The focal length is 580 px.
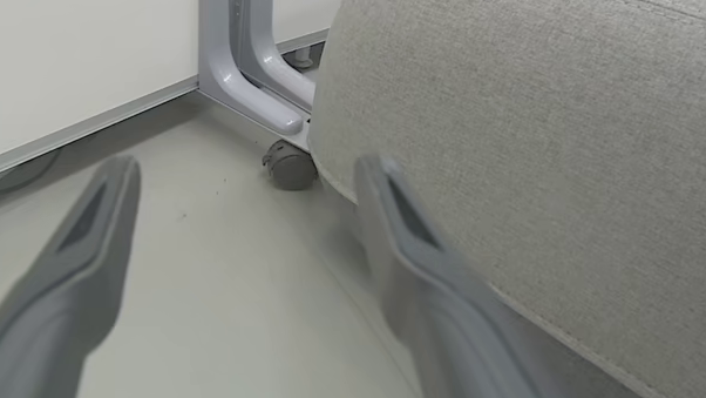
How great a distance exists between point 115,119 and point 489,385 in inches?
25.43

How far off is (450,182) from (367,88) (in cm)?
9.5

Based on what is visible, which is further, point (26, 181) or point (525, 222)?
point (26, 181)

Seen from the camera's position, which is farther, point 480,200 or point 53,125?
point 53,125

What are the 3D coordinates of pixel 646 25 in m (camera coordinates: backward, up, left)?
(-0.327, 0.095, -0.159)

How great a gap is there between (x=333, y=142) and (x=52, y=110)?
302 millimetres

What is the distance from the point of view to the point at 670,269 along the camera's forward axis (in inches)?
13.91

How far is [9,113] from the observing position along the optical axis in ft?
1.689

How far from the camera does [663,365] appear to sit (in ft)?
1.255

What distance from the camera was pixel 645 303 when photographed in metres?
0.372

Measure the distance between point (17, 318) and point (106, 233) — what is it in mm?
18

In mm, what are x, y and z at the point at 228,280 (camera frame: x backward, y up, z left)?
(-572, -80, 123)

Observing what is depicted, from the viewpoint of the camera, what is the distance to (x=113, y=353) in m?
0.489

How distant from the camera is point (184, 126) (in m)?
0.746

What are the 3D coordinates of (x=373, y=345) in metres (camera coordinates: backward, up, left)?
(-0.548, -0.131, -0.017)

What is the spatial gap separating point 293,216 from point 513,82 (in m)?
0.344

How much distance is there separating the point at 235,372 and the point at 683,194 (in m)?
0.357

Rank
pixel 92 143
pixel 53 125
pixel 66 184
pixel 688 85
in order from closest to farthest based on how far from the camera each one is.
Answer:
pixel 688 85
pixel 53 125
pixel 66 184
pixel 92 143

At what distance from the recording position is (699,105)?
0.316m

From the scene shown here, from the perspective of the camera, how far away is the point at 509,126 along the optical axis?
0.380 m

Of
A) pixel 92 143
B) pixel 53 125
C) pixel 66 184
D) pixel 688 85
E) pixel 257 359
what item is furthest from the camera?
pixel 92 143

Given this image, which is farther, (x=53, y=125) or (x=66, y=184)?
(x=66, y=184)

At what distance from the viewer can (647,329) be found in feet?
1.242
